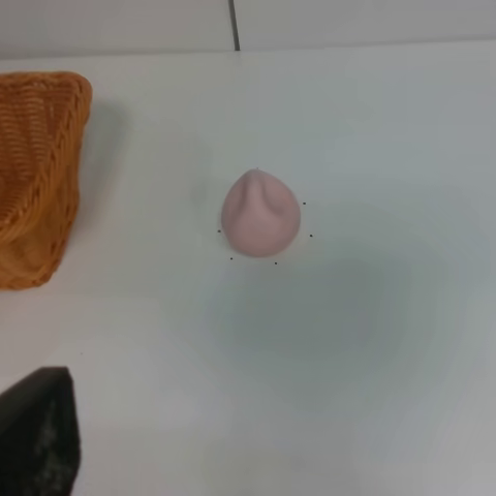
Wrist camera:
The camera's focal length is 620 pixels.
[INFO] measured fingertip distance to the peach at pixel [260, 214]: 36.8 cm
